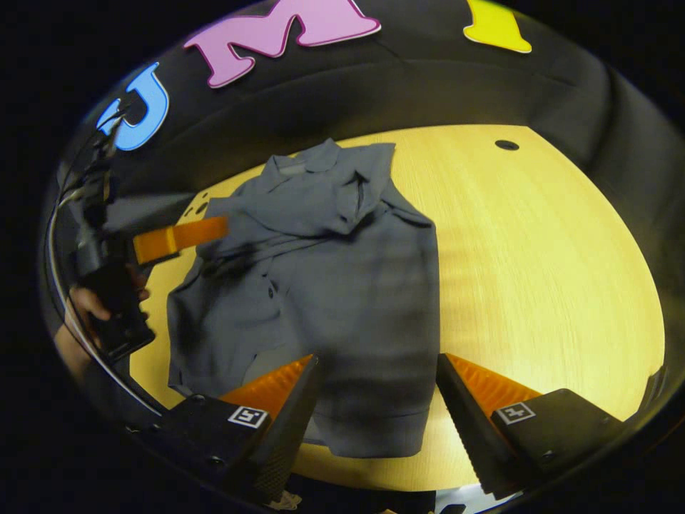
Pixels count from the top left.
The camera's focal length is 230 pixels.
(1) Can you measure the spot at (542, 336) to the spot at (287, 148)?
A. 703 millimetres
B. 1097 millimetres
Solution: A
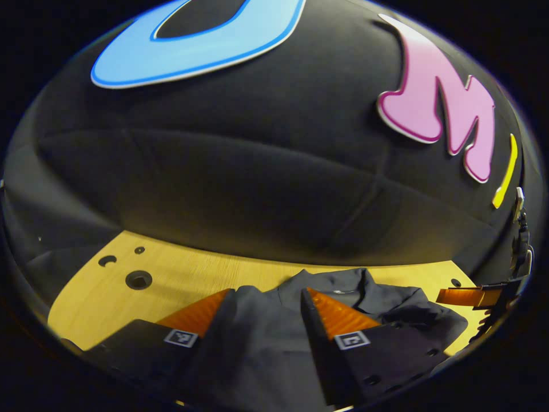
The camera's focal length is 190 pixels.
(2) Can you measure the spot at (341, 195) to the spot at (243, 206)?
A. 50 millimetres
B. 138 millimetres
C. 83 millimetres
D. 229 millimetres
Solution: B
